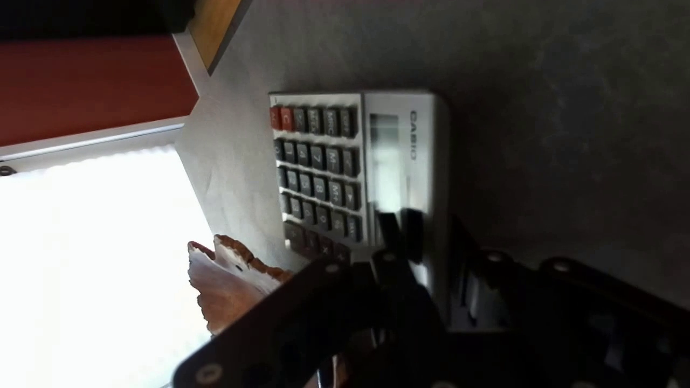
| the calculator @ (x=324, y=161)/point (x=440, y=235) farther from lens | The calculator @ (x=324, y=161) |
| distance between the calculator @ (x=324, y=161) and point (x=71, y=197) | 80 inches |
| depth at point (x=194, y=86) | 86 inches |
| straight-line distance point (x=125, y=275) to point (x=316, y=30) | 78 inches |
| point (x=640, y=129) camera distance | 5 inches |
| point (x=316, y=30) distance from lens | 8 inches |
